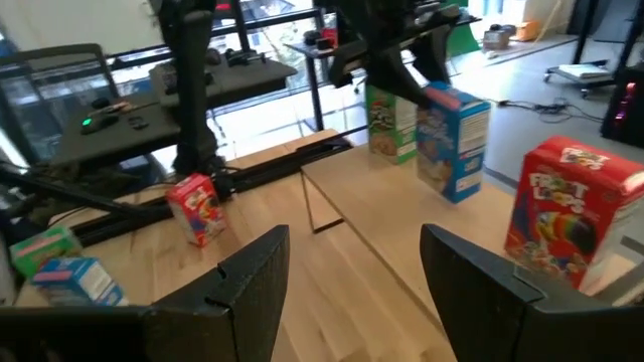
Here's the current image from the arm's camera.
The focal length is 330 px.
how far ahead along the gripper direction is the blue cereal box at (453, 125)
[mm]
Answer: 241 millimetres
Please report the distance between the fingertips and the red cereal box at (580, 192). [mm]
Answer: 229 millimetres
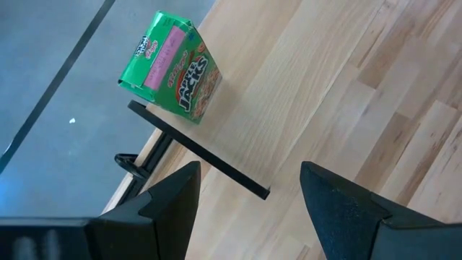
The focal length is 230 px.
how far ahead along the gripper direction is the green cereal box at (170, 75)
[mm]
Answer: 109 millimetres
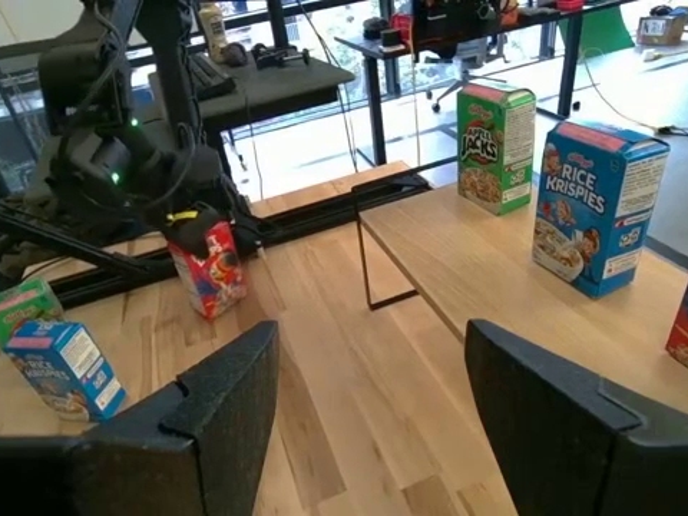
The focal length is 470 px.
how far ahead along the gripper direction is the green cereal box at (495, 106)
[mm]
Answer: 365 millimetres
